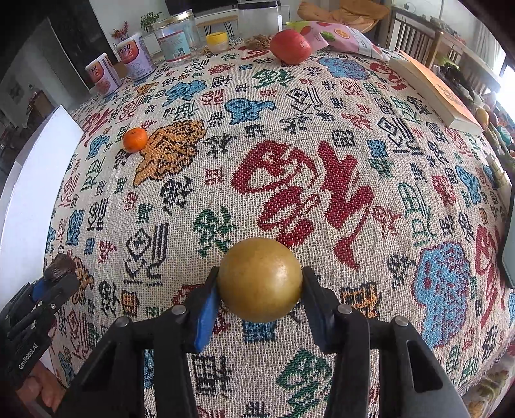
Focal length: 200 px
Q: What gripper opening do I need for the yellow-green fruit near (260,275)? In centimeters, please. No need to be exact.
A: 4
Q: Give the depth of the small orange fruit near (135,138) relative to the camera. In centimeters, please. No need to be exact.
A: 19
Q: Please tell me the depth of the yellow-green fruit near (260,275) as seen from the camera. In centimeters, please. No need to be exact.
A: 9
